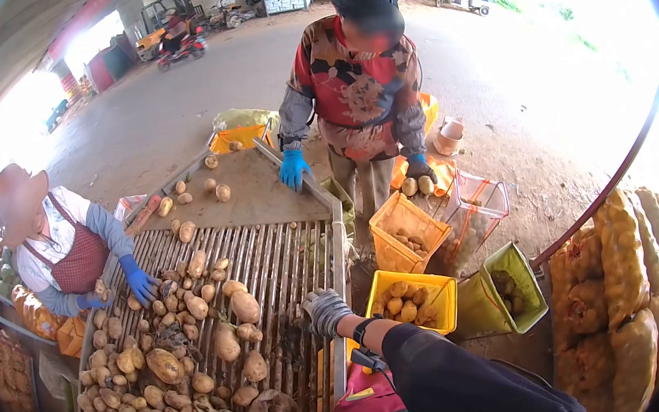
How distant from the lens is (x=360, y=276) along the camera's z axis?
146.4 cm

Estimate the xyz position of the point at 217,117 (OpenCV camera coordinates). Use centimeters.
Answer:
(-114.8, -91.5, 226.6)

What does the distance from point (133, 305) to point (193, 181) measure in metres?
0.58

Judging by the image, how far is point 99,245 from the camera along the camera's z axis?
64.3cm

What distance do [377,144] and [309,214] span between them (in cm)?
36.5

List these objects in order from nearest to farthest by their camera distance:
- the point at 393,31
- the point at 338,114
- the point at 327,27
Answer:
the point at 393,31 → the point at 327,27 → the point at 338,114

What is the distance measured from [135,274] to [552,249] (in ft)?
6.85

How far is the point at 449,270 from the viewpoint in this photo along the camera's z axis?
123.2cm

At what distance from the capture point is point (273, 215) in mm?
814

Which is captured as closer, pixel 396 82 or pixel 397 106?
pixel 396 82

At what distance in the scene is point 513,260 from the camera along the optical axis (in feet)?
2.61

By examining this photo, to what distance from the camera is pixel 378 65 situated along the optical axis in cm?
66.2

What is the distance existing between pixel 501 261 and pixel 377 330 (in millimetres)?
785

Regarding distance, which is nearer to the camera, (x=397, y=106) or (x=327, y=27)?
(x=327, y=27)

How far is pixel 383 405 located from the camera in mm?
336

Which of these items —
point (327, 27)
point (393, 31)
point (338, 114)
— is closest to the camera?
point (393, 31)

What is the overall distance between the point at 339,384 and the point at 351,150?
2.513 feet

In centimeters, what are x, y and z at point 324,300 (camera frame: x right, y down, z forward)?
(-1.0, 21.5, 54.3)

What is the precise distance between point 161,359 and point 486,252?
5.564 ft

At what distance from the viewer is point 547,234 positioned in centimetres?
129.5

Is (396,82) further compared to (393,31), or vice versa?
(396,82)

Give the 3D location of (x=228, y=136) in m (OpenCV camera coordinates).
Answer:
(-0.557, -0.389, 1.267)

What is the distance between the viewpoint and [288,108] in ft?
2.61
